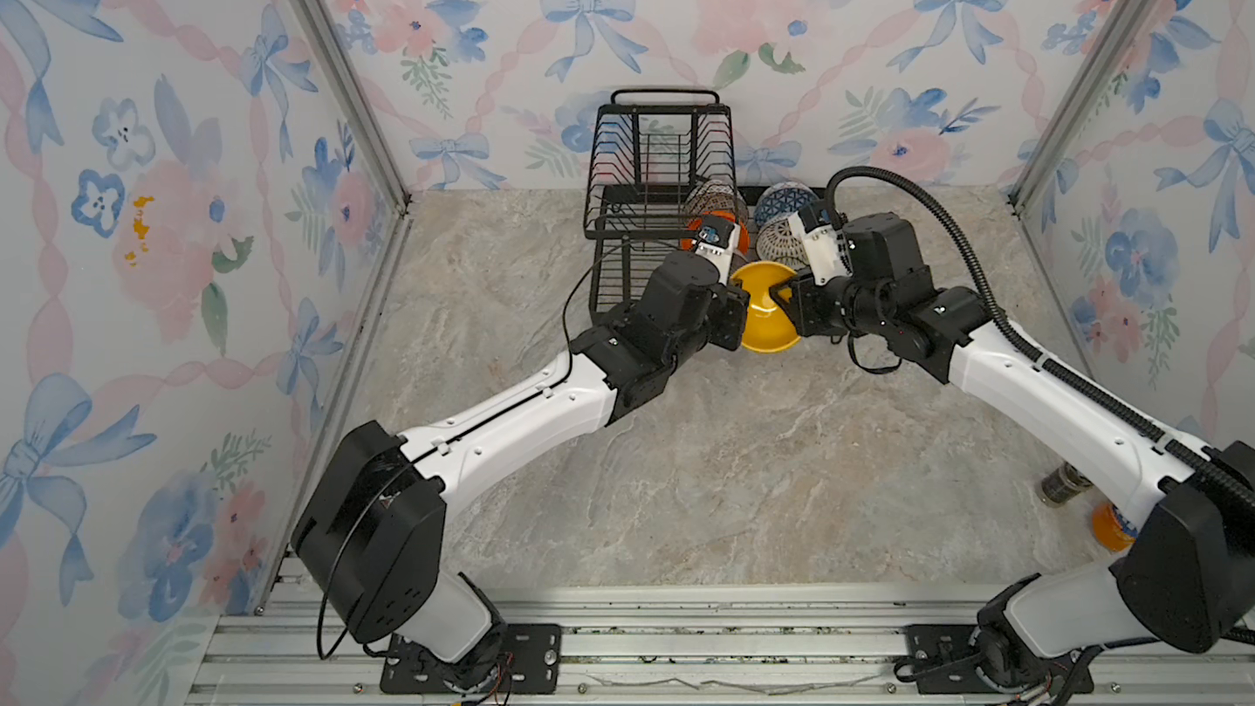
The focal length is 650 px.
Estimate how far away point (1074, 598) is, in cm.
56.1
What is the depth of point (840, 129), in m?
1.162
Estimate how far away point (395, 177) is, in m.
1.207
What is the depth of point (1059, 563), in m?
0.829
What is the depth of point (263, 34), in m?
0.864
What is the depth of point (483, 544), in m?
0.837
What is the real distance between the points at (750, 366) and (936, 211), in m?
0.502
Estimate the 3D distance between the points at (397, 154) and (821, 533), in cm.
95.3
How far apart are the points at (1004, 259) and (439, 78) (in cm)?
101.5
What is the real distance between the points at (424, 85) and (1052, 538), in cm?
114.1
